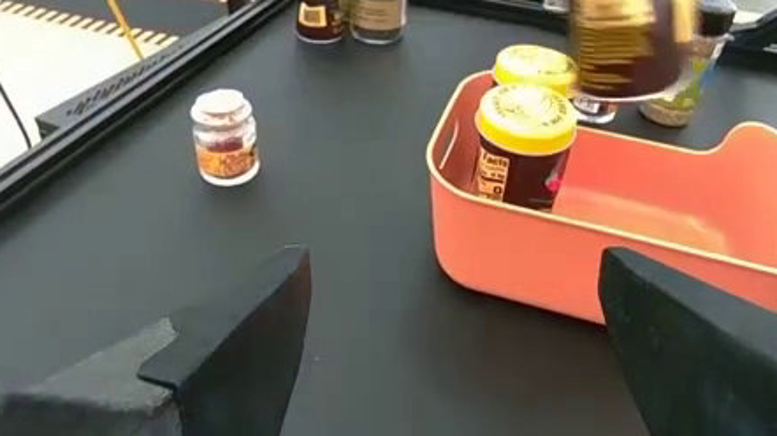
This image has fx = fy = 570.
fingertip plane to the yellow-lidded jar at (x=524, y=116) (cm):
17.5
the tray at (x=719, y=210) depth (from camera) (cm):
37.3
the tray lateral offset from jaws (cm):
right: 19.8
lateral gap from the jaws to the yellow-lidded jar at (x=524, y=116) (cm):
right: 4.9
